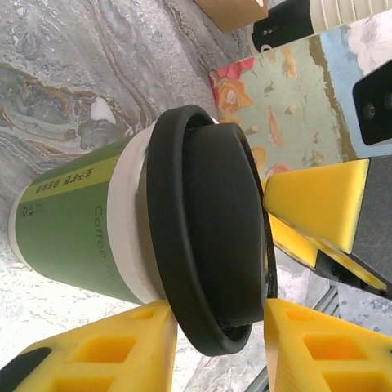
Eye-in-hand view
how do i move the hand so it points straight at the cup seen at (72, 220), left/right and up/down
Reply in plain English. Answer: In the plane at right angles to the fingers, the tool must move to align with the cup seen at (72, 220) by 0.06 metres left and 0.01 metres up.
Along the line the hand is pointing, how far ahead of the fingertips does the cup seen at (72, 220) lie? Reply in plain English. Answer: The approach depth from the fingertips to the cup seen at (72, 220) is about 0.03 metres.
